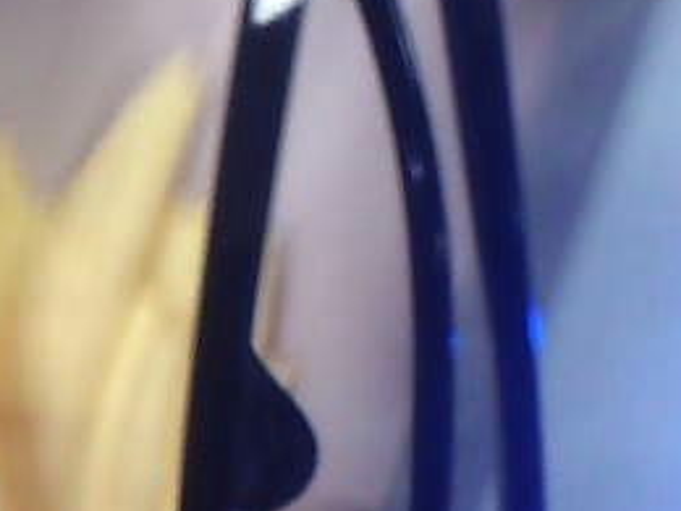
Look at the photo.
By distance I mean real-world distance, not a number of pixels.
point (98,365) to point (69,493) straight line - 19mm
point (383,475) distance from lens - 186mm
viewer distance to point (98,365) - 189mm
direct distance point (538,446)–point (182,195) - 68mm
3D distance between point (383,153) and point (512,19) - 31mm
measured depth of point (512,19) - 196mm
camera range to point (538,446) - 187mm
